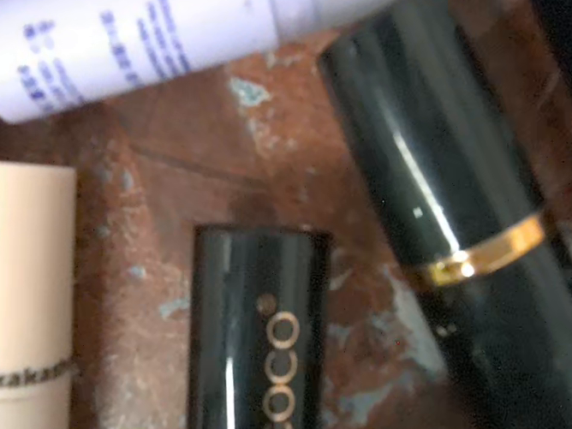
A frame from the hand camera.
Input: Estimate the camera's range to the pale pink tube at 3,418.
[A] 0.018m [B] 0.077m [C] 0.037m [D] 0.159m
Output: B
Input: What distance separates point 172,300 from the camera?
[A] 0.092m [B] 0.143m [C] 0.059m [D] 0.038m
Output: A
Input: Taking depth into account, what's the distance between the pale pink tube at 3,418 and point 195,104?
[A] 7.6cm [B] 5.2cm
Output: B
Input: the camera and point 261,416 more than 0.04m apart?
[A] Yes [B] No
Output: A
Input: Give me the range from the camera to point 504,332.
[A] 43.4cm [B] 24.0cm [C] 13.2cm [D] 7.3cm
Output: D
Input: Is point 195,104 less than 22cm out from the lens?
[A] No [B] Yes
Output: B
